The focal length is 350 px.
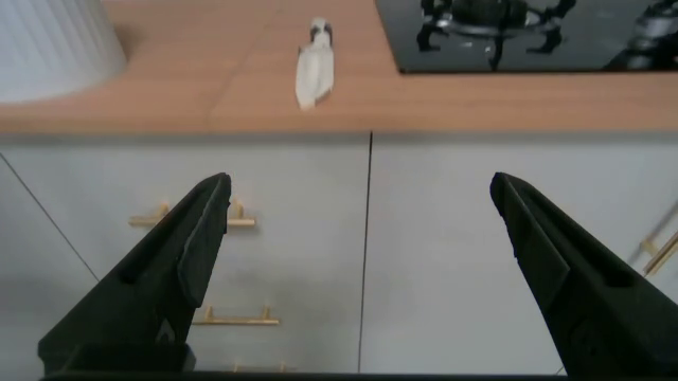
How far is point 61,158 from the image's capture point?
373 mm

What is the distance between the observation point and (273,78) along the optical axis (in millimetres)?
365

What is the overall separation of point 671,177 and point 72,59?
66.9 centimetres

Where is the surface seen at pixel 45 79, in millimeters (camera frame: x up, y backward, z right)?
(109, -344, -295)

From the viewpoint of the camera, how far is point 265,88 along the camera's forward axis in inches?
13.83

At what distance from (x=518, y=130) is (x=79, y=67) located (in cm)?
45.0

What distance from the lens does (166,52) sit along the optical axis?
41.8 cm

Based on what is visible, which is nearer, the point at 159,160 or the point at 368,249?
the point at 159,160

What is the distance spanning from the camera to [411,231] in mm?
469

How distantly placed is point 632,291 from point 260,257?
1.562 ft

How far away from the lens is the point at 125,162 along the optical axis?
377mm

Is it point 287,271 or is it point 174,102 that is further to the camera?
point 287,271

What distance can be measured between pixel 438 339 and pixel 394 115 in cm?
57.4

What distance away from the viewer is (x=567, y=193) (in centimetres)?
41.6

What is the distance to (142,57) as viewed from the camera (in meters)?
0.414

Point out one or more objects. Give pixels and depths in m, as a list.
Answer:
- knife (316,69): 0.340 m
- holder (53,47): 0.337 m

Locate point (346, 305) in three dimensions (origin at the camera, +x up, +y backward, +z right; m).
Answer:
(-0.208, -0.615, 0.015)

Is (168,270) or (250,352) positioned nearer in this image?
(168,270)
